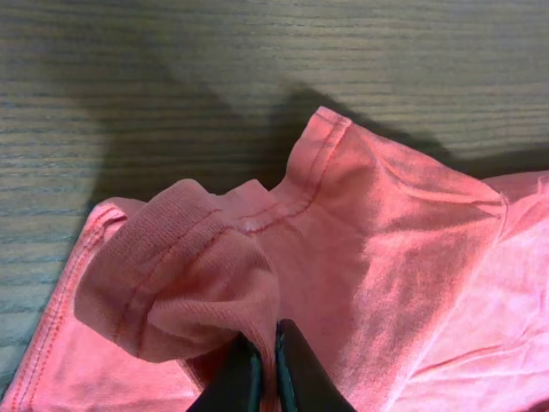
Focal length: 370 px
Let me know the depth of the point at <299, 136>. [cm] 21.7 centimetres
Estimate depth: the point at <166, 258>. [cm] 11.2 centimetres
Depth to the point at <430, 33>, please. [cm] 24.5 centimetres
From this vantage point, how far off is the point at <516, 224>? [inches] 10.8 inches
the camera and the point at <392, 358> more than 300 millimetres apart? No
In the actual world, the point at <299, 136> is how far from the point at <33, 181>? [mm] 138 millimetres
